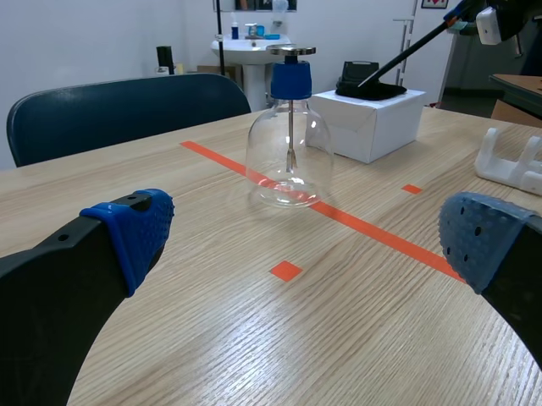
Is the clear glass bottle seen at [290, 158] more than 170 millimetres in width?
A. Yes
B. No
B
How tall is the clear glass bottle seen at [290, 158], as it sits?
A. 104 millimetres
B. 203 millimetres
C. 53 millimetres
A
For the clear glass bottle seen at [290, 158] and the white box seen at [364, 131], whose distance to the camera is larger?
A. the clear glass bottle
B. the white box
B
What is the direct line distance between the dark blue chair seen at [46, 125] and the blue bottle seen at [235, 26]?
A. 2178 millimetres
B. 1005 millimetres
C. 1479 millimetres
A
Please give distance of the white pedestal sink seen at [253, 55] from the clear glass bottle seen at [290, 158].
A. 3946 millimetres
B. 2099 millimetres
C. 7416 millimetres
B
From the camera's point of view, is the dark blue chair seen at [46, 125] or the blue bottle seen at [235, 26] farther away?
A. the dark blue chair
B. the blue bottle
B
